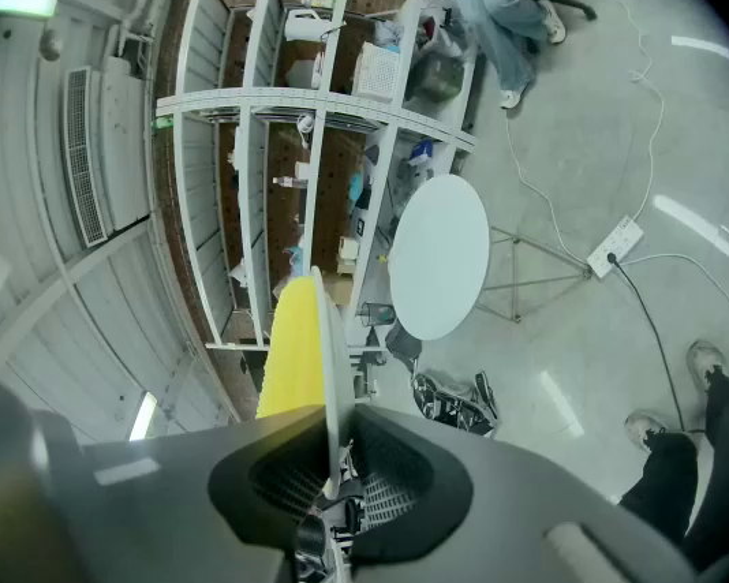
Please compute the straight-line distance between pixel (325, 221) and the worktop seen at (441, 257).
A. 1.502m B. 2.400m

A. 1.502m

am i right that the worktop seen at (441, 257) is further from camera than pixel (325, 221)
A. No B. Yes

A. No

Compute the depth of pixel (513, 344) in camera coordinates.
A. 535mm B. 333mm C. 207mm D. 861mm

D. 861mm

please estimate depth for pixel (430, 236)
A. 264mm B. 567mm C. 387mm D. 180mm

B. 567mm

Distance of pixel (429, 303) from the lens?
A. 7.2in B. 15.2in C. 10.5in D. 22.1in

D. 22.1in

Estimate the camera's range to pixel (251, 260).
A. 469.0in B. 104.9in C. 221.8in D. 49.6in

D. 49.6in

